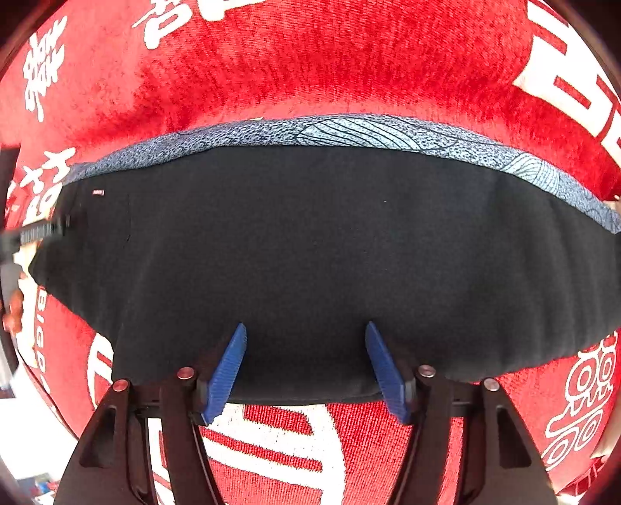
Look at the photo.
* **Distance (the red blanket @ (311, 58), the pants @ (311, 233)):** 13 cm.
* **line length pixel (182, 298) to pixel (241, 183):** 9 cm.
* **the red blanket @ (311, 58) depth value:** 13 cm.
